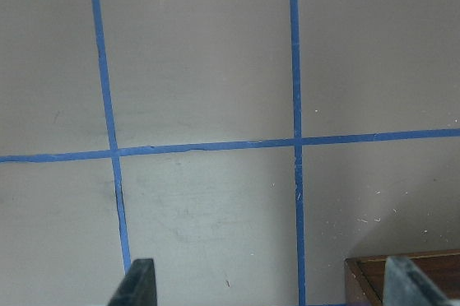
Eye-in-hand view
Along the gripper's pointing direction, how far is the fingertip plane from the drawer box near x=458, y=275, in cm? 28 centimetres
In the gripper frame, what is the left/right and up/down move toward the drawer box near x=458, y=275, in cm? right: 24 centimetres, down: 15 centimetres
